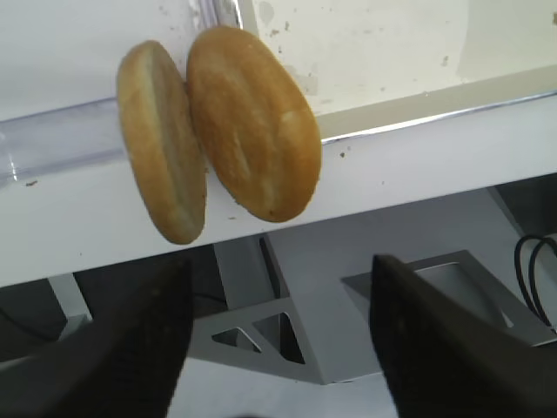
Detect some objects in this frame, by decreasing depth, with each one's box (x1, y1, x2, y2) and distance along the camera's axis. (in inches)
- gray metal bracket: [189, 298, 324, 384]; 14.8 in
- bread slice: [187, 27, 321, 222]; 7.0 in
- bread slice: [117, 41, 206, 244]; 6.2 in

